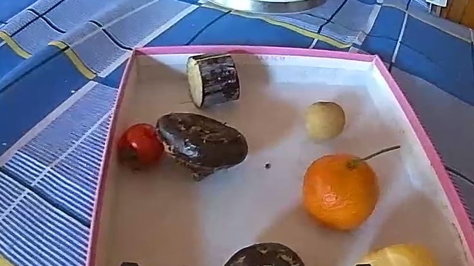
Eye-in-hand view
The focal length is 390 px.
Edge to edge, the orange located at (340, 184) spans four centimetres.
